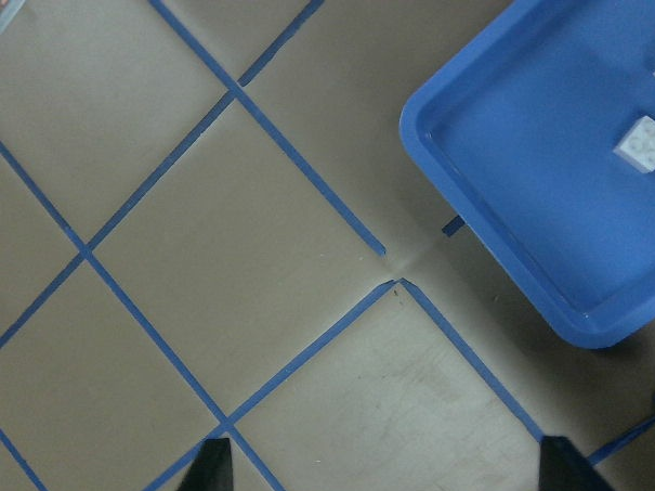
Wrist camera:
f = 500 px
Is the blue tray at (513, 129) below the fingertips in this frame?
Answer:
No.
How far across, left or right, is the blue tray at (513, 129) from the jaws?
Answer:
135 mm to the right or so.
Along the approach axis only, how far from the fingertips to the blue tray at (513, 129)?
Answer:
Something like 306 mm.
